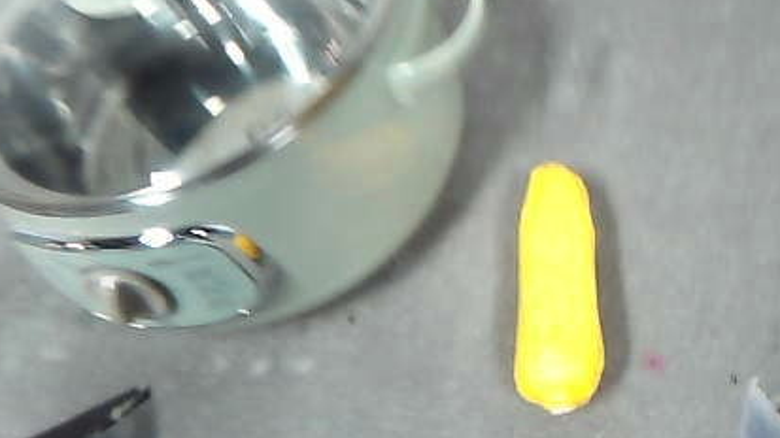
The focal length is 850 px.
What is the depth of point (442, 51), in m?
0.373
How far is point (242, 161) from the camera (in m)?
0.340
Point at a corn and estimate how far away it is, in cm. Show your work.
Location: (558, 287)
Endpoints: (518, 287), (599, 287)
Size in the image = 599 − 518 = 81 px
Physical size ≈ 3.9 cm
Distance = focal length × physical size ÷ size in the image = 850 × 3.9 ÷ 81 = 40.9 cm
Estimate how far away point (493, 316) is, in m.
0.436
